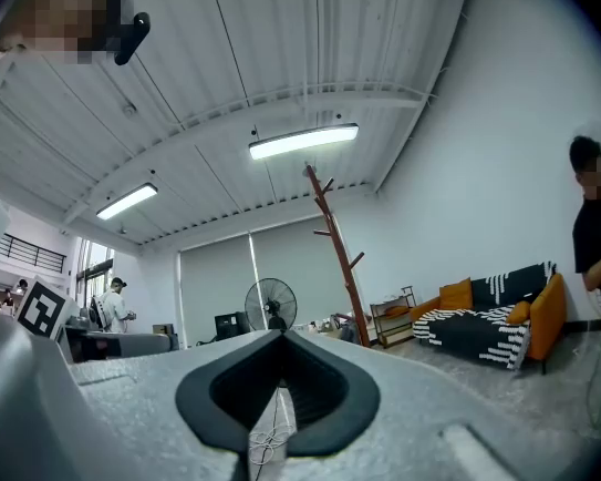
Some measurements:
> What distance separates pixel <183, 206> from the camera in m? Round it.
2.4
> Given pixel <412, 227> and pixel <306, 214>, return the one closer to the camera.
pixel <412, 227>
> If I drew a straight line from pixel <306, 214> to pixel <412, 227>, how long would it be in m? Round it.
1.9
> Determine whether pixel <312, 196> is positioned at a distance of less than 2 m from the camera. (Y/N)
N.
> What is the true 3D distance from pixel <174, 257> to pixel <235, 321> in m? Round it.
2.2
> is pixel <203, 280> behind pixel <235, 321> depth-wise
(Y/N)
Y.
